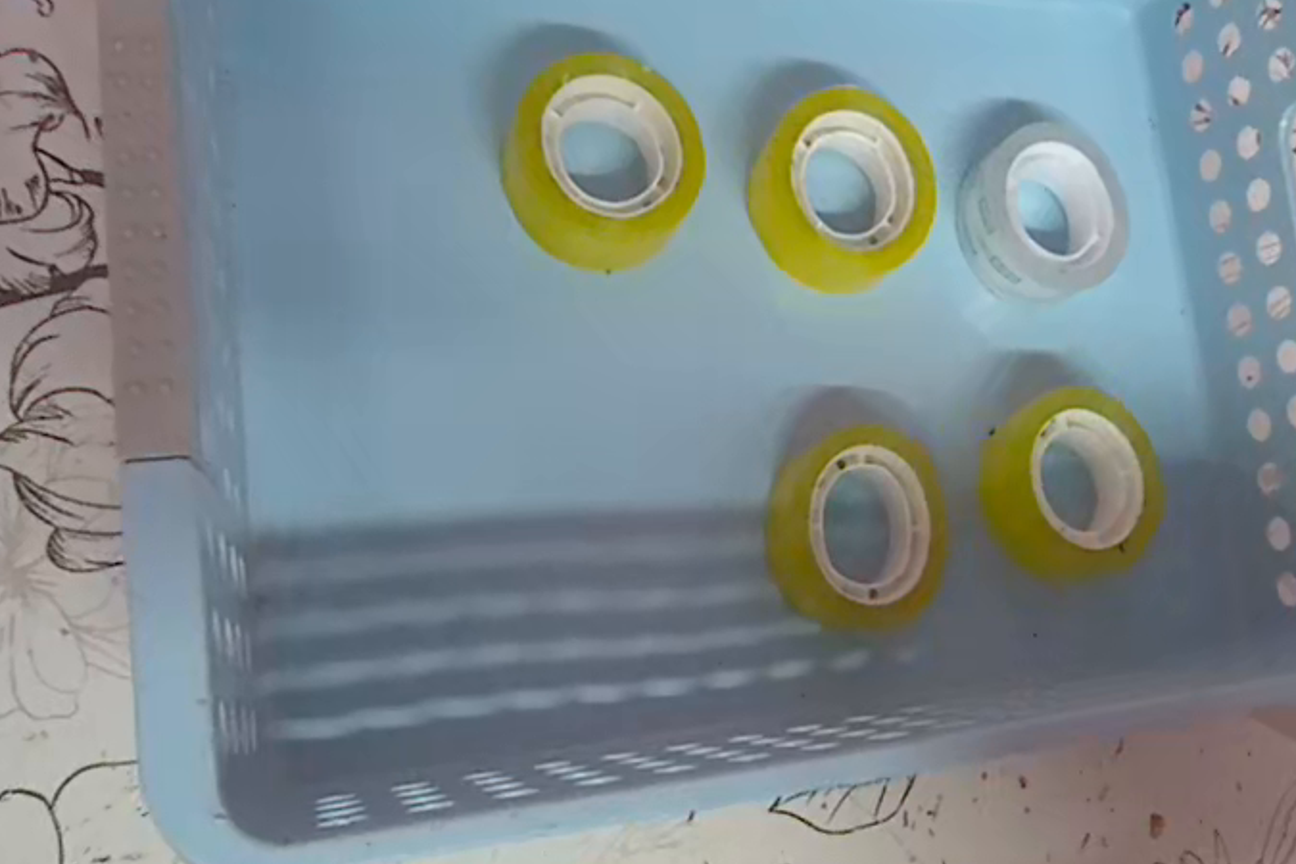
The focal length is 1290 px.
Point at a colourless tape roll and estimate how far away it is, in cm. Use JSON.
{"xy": [1043, 210], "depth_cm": 38.6}
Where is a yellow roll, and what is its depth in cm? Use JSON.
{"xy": [607, 225], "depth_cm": 31.5}
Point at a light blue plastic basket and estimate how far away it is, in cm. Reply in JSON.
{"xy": [467, 634], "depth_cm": 30.1}
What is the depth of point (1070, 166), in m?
0.373
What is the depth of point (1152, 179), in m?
0.396
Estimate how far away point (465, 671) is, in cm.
29.9
